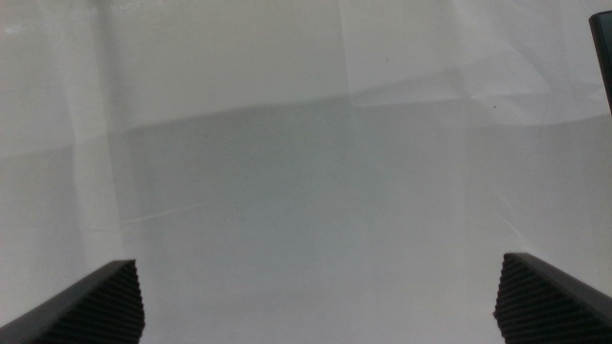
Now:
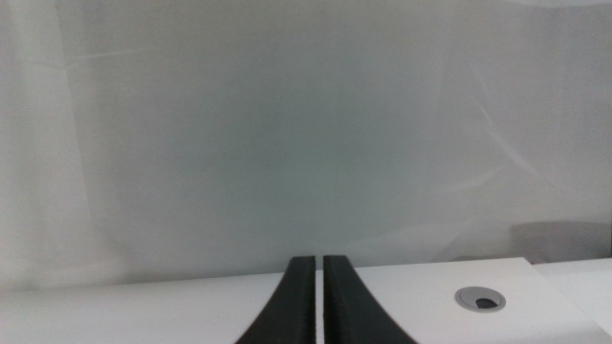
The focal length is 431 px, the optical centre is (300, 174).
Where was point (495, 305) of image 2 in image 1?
out of view
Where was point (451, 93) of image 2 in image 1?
[478, 212]
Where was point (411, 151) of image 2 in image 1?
[449, 272]
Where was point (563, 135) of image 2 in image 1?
[599, 239]
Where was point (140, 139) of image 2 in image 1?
[187, 289]
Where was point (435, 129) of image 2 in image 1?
[469, 248]
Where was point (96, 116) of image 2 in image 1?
[147, 271]
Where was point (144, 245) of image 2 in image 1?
out of view
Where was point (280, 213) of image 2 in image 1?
out of view
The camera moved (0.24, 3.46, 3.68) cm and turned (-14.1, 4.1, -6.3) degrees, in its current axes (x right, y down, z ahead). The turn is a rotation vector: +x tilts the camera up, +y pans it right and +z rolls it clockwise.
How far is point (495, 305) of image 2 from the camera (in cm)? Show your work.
In image 1: out of view, so can't triangulate
Depth: about 49.2 cm
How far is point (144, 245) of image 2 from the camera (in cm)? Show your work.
In image 1: out of view, so can't triangulate
Depth: about 60.0 cm
